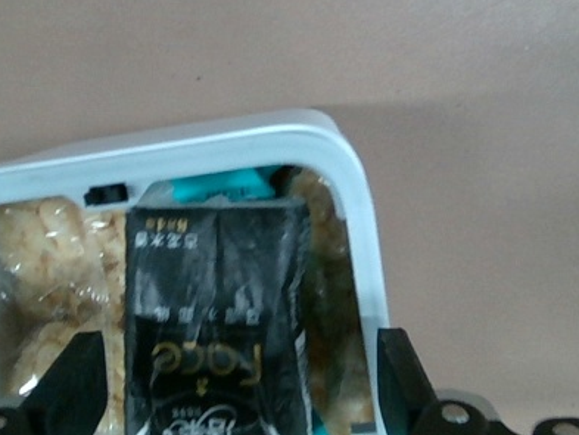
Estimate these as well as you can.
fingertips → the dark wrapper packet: 0.4 in
